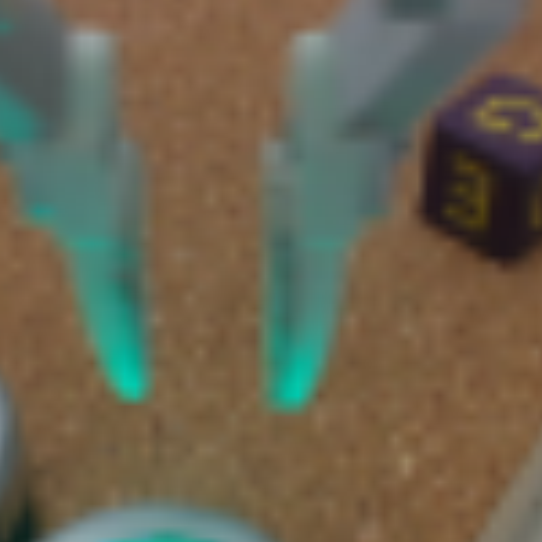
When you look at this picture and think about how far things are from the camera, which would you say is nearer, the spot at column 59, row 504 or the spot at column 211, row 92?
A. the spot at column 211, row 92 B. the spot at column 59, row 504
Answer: B
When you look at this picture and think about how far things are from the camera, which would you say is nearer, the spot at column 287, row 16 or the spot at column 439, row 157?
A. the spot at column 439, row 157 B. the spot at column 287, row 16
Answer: A
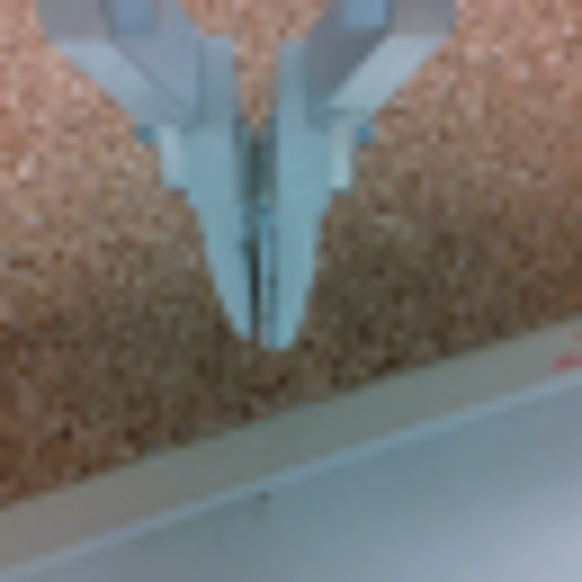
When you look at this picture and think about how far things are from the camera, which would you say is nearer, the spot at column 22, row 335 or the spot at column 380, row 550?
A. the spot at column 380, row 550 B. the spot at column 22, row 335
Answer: B
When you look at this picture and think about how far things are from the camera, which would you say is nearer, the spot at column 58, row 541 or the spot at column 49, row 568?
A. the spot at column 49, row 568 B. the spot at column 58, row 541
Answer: B
